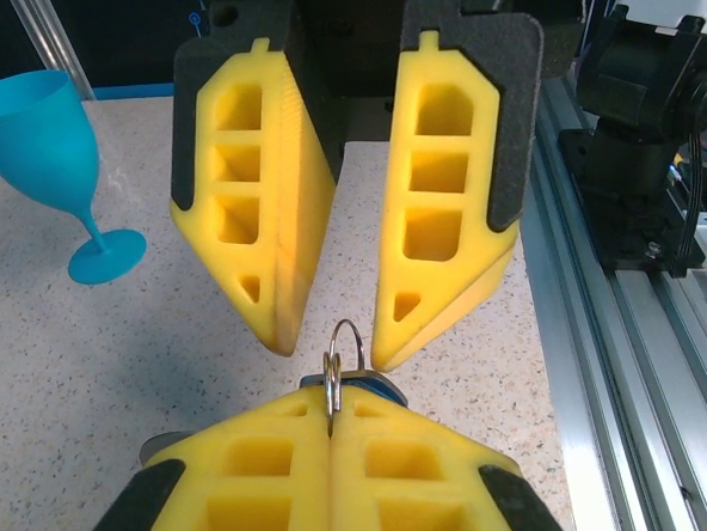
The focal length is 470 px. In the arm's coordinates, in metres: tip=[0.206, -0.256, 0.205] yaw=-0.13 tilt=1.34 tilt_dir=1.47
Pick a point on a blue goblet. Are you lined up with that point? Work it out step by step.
Blue goblet: pixel (26, 121)
Where the gripper would land, going straight down: below the picture
Offset right in the picture ≈ -0.214 m
Offset up in the picture ≈ 0.240 m
Picture right, in the arm's axes = (cos(yaw), sin(yaw)) = (cos(-0.13), sin(-0.13)) = (0.992, -0.130)
Picture up, in the arm's axes = (-sin(yaw), cos(yaw)) = (0.130, 0.992)
Move = offset right · picture right + offset up · picture up = -0.214 · (0.992, -0.130) + 0.240 · (0.130, 0.992) = (-0.181, 0.266) m
Goal = tip + move = (0.206, -0.256) + (-0.181, 0.266) = (0.025, 0.010) m
Distance to move = √((-0.181)² + 0.266²) = 0.322 m
Lined up (within 0.02 m)? 0.322 ≥ 0.02, so no
